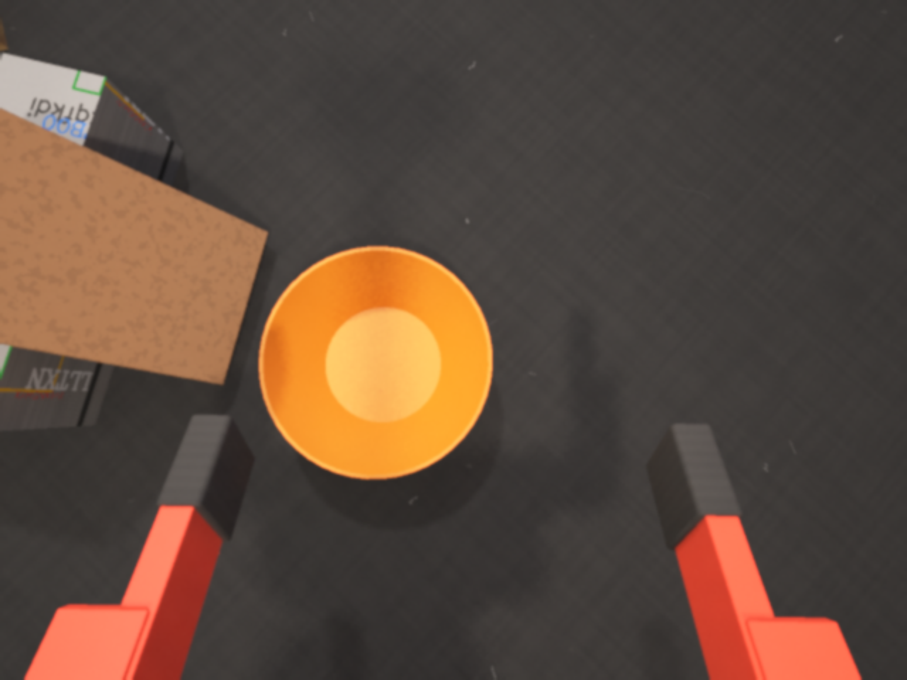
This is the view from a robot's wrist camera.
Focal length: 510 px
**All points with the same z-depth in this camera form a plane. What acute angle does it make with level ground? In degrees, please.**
7

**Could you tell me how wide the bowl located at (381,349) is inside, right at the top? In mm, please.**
85

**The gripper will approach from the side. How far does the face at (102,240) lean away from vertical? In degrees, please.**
37

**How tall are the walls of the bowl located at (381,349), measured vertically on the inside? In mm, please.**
22

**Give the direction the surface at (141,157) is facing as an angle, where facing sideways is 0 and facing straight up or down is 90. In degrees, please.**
0

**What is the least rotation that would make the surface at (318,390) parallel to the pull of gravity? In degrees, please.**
41

